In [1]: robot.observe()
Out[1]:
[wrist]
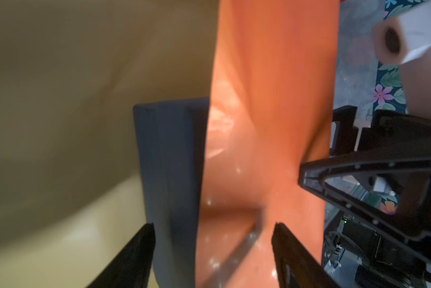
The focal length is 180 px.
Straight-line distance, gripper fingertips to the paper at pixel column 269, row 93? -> 7.2 cm
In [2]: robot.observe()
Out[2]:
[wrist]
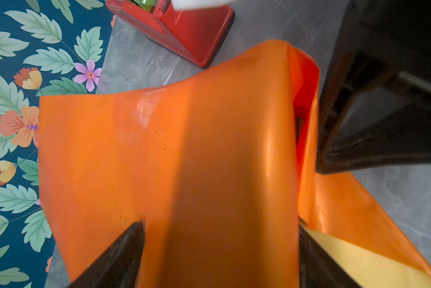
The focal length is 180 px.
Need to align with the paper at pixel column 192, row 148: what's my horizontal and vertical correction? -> 1.1 cm to the left, then 4.1 cm up
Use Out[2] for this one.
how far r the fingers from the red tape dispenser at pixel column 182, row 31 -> 15.2 cm
